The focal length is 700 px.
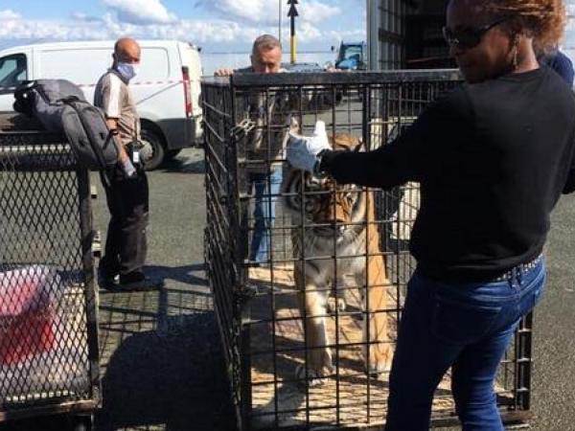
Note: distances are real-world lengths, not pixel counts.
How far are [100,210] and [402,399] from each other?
6.69 meters

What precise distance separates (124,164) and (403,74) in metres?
2.54

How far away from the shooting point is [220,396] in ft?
12.2

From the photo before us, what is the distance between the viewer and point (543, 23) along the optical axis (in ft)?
6.50

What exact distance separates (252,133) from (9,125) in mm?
1057

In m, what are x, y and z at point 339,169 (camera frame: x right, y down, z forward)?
(0.16, -0.15, 2.22)

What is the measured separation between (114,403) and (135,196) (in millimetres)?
2011

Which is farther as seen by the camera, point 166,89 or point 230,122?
point 166,89

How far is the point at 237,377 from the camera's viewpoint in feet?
10.5

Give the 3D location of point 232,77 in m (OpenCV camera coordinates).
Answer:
(-0.21, -0.54, 2.73)

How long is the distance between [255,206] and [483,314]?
6.21 ft

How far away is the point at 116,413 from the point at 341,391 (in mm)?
1137

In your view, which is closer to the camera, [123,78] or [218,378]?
[218,378]

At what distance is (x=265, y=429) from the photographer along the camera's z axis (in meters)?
3.19

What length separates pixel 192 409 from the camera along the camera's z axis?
3569mm

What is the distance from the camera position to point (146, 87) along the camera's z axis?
11.4m

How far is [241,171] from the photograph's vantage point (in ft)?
9.92

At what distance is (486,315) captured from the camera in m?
2.10

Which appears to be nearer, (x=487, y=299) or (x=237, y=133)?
(x=487, y=299)

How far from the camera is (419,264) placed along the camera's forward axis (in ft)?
7.20

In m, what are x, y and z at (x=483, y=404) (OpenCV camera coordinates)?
(0.66, 0.64, 2.36)

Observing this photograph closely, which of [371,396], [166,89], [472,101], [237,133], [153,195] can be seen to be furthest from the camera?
[166,89]

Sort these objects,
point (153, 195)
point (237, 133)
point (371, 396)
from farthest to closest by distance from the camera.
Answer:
point (153, 195) > point (371, 396) > point (237, 133)
